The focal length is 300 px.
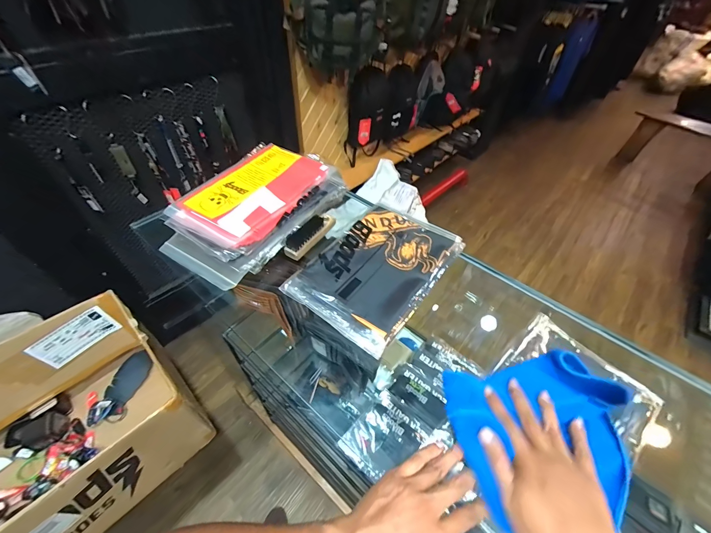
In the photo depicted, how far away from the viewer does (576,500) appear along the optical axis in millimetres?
295

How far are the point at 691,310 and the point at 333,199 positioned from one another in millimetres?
2595

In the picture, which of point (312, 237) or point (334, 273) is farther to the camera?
point (312, 237)

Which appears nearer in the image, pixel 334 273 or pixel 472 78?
pixel 334 273

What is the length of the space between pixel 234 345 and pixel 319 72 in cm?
121.0

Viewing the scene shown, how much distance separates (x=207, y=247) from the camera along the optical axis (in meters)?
0.524

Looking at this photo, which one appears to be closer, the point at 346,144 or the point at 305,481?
the point at 305,481

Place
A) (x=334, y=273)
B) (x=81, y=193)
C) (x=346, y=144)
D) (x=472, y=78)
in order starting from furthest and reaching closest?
(x=472, y=78)
(x=346, y=144)
(x=81, y=193)
(x=334, y=273)

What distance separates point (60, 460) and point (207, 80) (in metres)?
1.307

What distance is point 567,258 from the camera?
222.9 centimetres

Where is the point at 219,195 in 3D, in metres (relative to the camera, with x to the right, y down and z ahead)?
(-0.272, -0.141, 0.601)

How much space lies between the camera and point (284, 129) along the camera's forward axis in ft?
5.145

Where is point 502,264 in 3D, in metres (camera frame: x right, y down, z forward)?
(1.047, -0.016, 2.138)

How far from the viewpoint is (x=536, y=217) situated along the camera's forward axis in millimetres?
2445

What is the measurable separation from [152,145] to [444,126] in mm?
1851

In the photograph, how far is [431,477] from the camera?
327 millimetres

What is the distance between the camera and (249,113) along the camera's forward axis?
129.0 cm

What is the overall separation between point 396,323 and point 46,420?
1.221m

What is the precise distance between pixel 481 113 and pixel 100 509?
2.973m

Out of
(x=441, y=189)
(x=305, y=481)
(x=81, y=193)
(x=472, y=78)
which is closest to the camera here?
(x=81, y=193)

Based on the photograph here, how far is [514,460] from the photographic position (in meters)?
0.329

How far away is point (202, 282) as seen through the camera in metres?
1.519

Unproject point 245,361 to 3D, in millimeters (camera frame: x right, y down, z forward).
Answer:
(-339, 290, 921)
